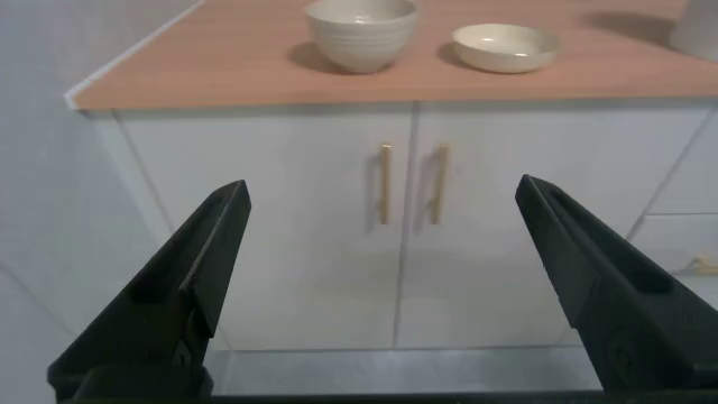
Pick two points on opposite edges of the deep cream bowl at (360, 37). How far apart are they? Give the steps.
Real size ~ 11.5 cm
Edges: (312, 37), (410, 37)
Apparent size = 410 - 312 = 98 px
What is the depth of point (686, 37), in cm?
53.0
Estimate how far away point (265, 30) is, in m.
0.637
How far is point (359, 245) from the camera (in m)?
0.612
